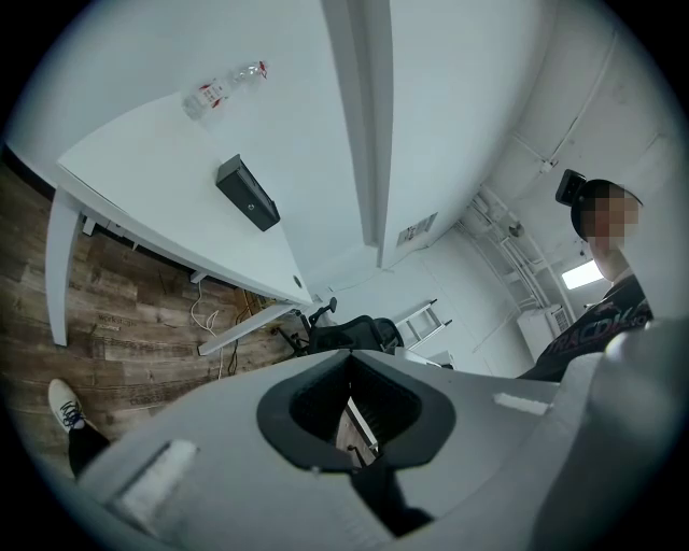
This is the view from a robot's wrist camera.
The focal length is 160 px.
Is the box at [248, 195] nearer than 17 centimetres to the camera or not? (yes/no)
no
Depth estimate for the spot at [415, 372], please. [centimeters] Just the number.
7.3
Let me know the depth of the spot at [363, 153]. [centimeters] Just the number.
79.6
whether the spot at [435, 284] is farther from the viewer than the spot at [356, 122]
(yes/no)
yes
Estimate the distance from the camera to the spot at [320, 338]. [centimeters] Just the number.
123.6
